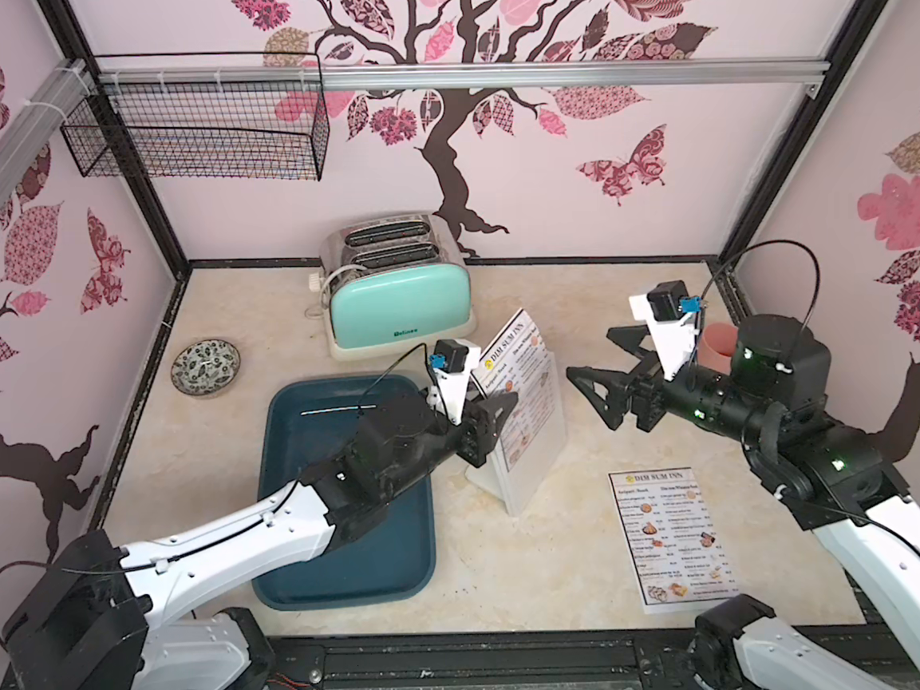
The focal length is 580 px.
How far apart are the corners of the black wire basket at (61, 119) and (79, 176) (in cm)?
8.3
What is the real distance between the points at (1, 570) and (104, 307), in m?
0.647
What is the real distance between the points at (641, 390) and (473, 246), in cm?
73.7
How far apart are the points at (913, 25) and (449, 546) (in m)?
1.012
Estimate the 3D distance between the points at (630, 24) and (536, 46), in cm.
14.6
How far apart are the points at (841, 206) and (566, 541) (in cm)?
68.2
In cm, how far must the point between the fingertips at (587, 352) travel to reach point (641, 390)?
10.5
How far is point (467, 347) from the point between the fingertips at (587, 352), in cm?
14.0
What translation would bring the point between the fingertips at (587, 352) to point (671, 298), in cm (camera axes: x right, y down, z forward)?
4.5, -5.8, -12.3
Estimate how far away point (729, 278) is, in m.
1.271
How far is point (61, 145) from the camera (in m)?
0.835
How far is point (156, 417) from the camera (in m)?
1.005
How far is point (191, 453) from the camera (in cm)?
95.8
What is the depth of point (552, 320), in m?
1.136
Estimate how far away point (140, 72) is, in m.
0.928
